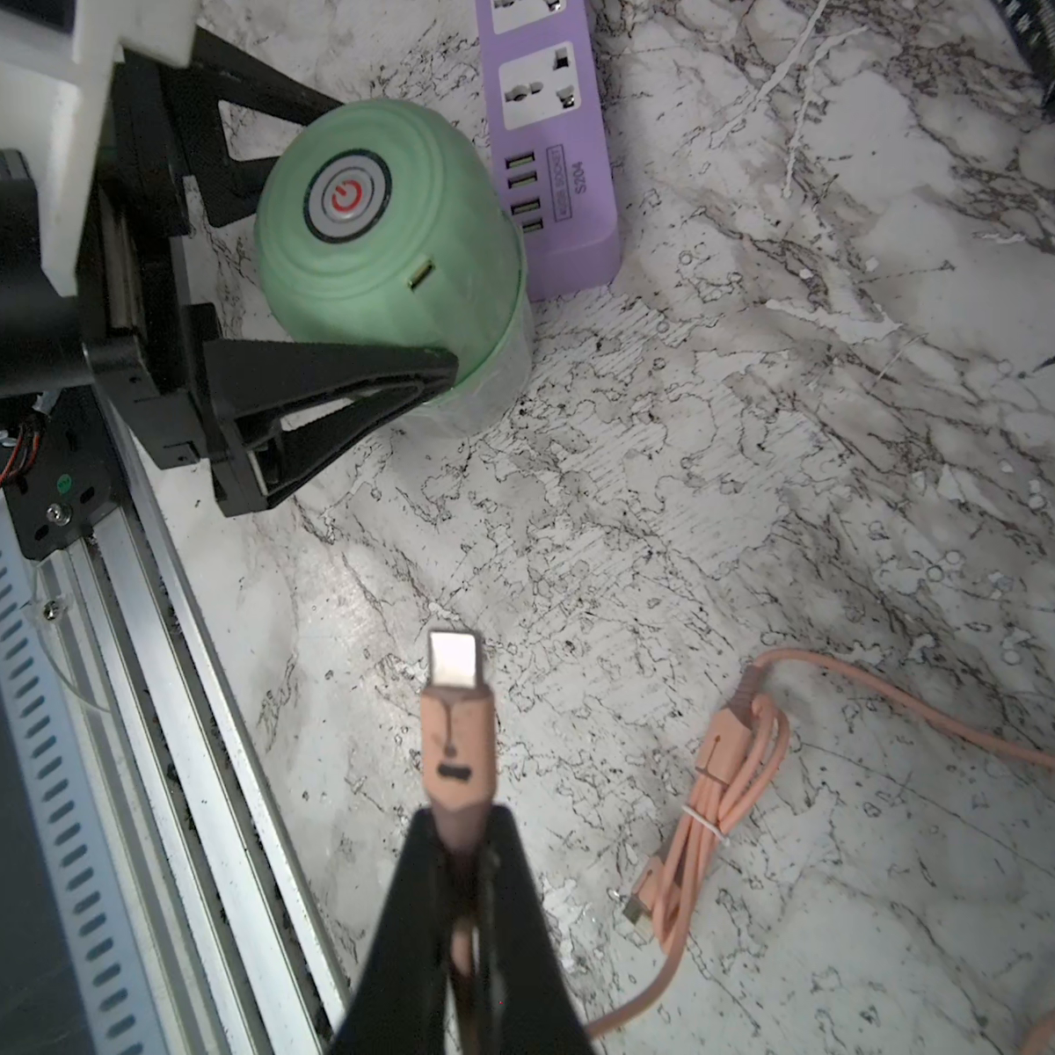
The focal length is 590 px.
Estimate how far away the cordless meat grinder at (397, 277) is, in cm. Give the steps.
Actual size ~ 6.8 cm
Opposite edges: (345, 342), (486, 171)
Size in the image = sqrt((486 - 345)**2 + (342 - 171)**2) = 222 px
Depth = focal length * actual size / size in the image = 590 * 6.8 / 222 = 18.1 cm
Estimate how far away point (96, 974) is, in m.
0.283
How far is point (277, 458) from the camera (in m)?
0.205
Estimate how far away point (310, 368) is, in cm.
17.4
